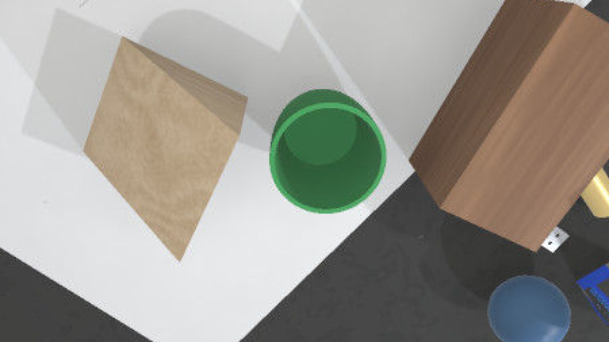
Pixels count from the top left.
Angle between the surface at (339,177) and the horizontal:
83°
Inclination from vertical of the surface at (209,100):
1°
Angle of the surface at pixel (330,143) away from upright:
90°
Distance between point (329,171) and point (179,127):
7.6 cm
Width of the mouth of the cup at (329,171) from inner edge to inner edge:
4.2 cm
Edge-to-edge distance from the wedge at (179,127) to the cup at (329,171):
1.3 cm
